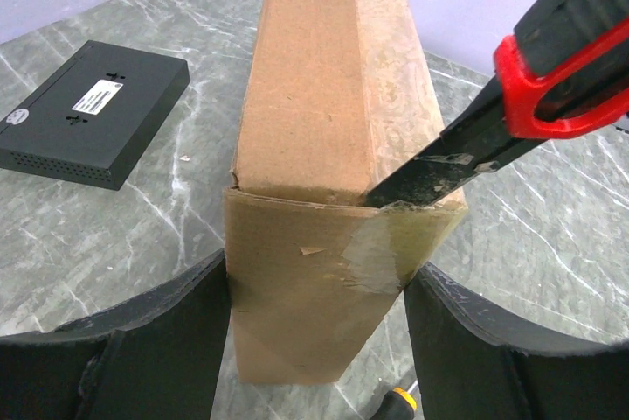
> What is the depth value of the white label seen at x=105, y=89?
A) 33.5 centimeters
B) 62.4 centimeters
A
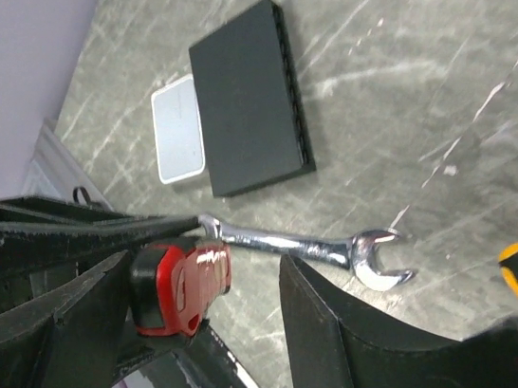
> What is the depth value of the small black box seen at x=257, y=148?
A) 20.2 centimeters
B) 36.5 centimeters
B
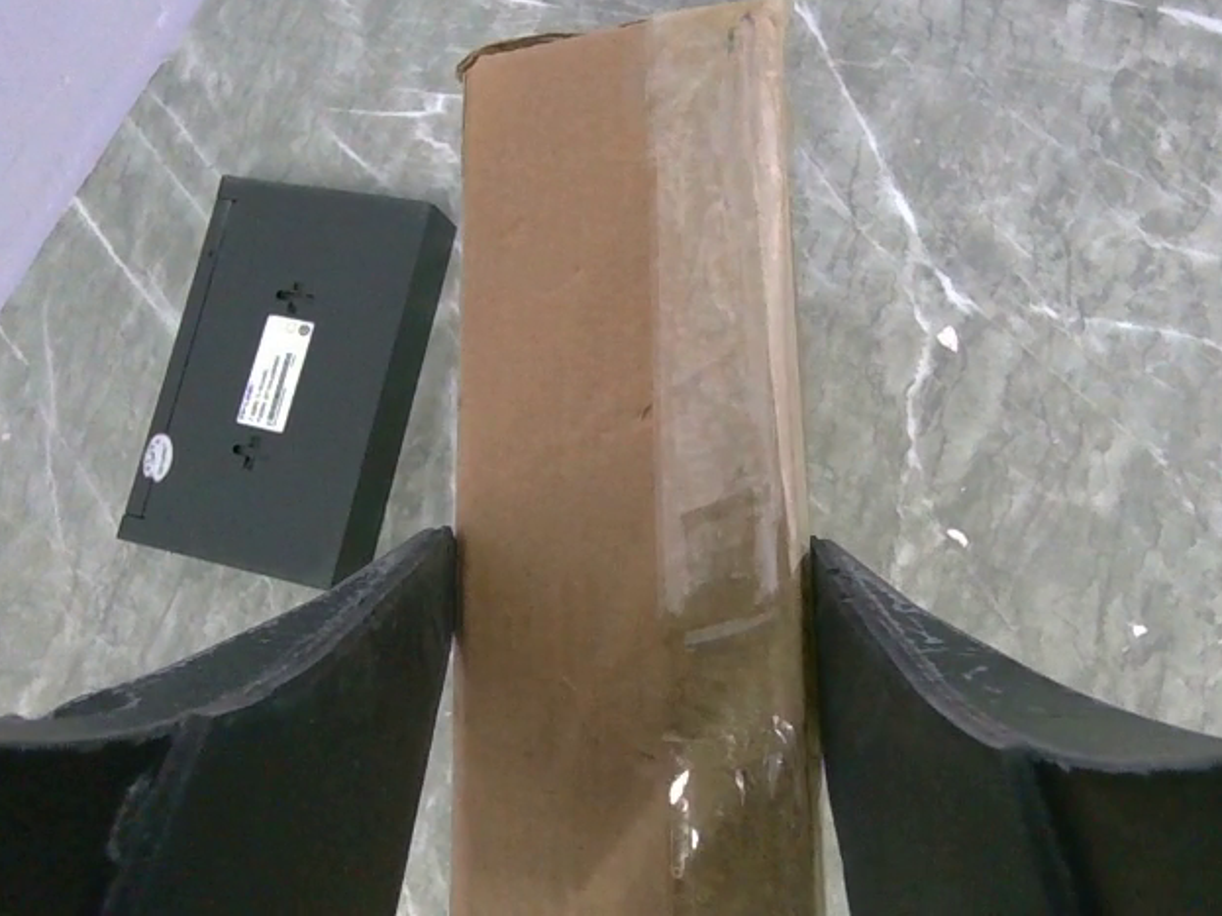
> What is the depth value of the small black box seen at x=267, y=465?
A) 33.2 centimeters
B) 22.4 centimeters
A
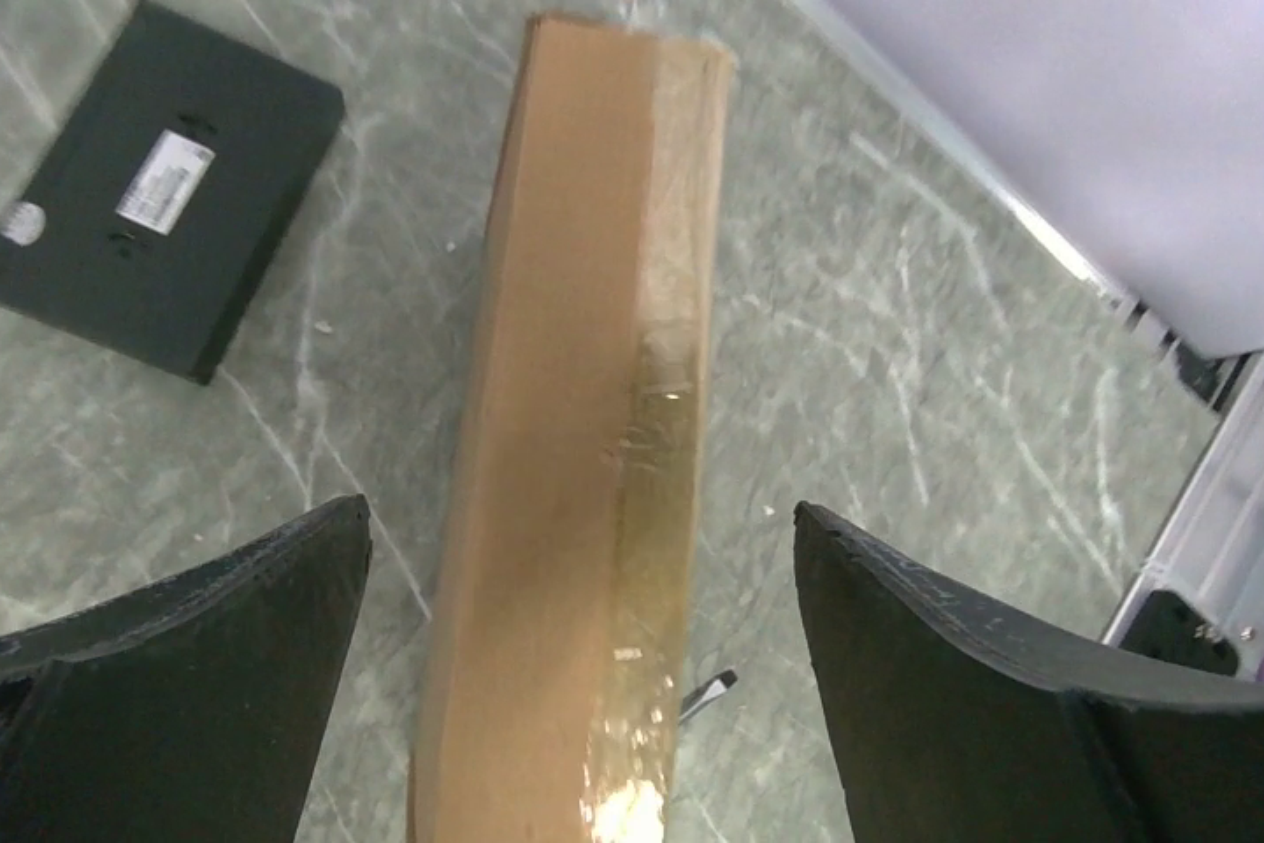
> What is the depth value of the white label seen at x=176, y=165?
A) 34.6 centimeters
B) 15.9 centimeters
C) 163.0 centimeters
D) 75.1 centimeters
A
